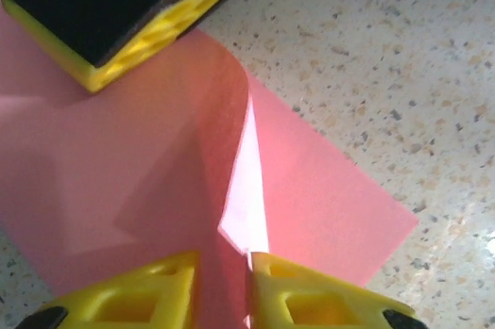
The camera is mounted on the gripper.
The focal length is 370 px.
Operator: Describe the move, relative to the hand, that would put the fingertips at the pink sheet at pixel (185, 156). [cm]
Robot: 1.3 centimeters left, 0.9 centimeters up, 4.2 centimeters forward
